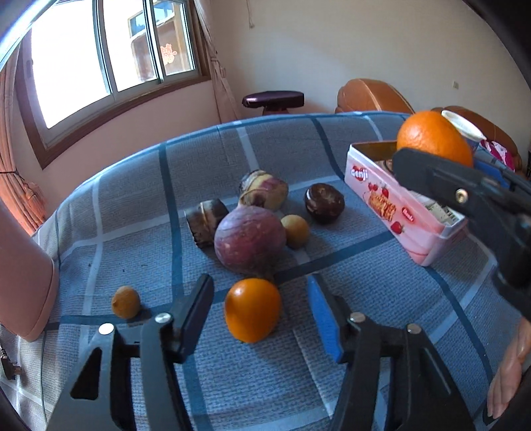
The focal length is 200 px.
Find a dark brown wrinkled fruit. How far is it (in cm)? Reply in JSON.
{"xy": [324, 203], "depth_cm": 17.6}
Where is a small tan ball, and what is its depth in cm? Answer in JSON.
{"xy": [295, 230], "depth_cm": 16.0}
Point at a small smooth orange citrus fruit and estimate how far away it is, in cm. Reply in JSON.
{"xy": [253, 310], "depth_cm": 10.6}
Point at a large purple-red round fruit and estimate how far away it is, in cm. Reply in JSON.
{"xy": [249, 239], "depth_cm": 12.6}
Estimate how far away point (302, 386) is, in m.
0.091
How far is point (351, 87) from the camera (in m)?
1.184
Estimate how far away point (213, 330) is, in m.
0.125
